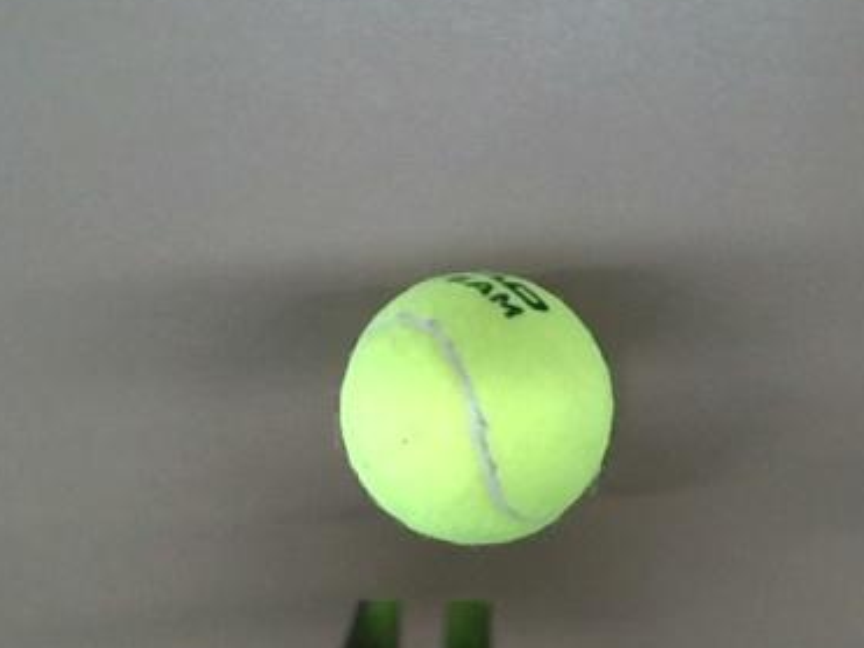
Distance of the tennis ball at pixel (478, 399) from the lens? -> Approx. 19.4 cm.
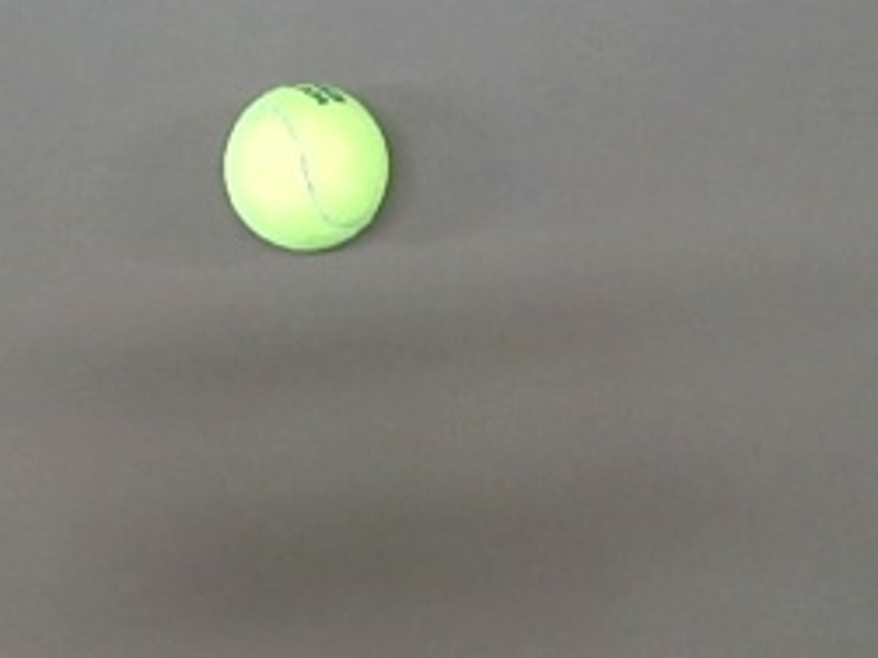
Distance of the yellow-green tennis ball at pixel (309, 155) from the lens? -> Approx. 52.0 cm.
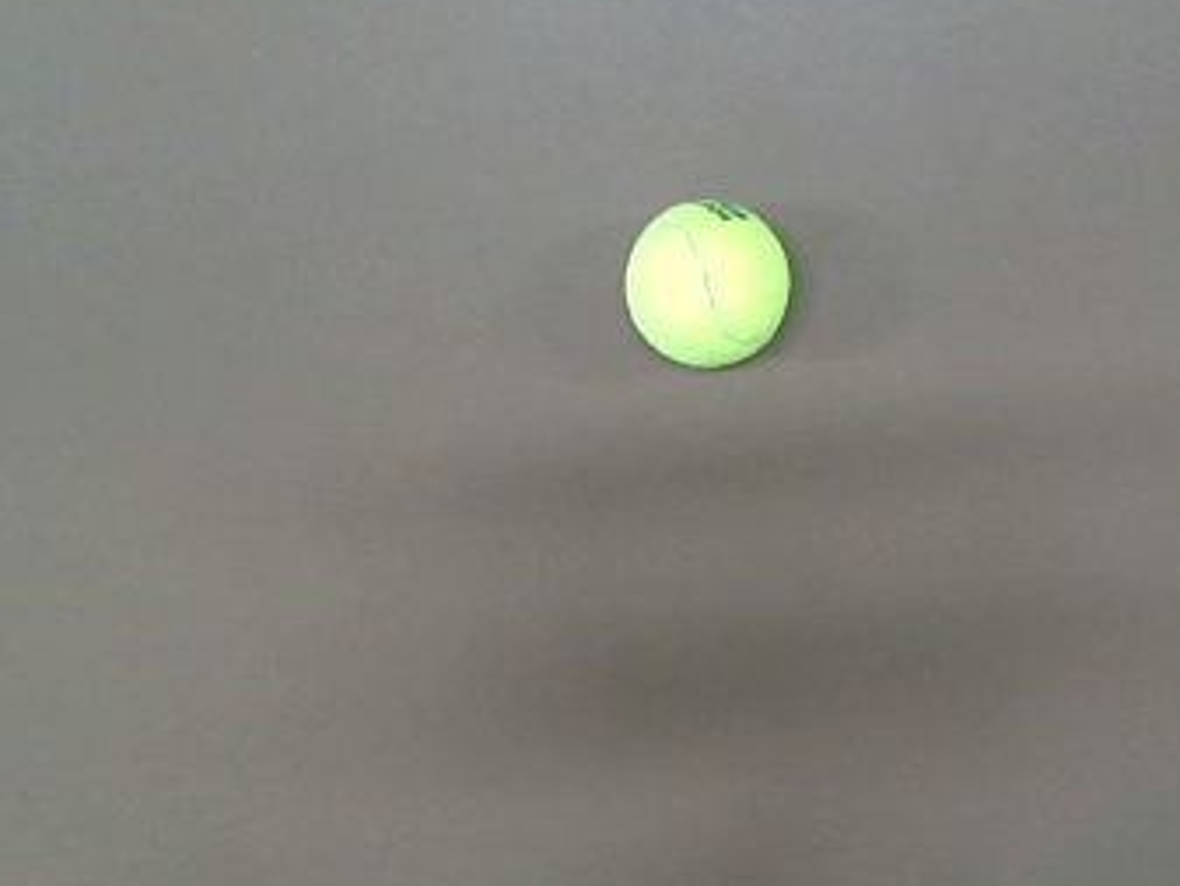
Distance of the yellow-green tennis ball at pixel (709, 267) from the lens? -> Approx. 51.9 cm.
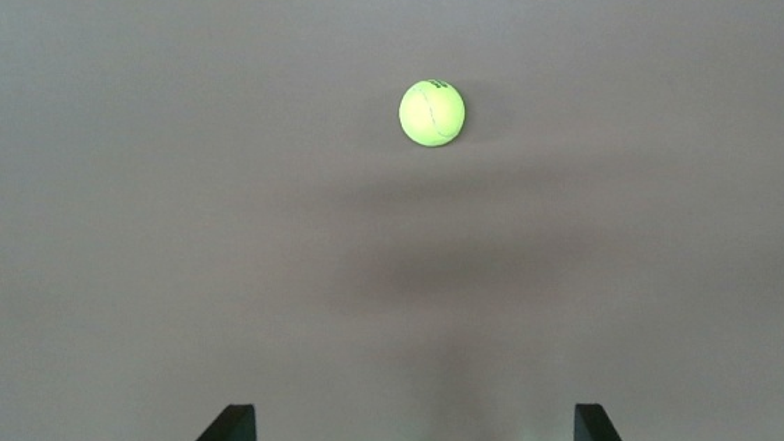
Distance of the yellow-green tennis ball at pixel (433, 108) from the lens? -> Approx. 52.0 cm.
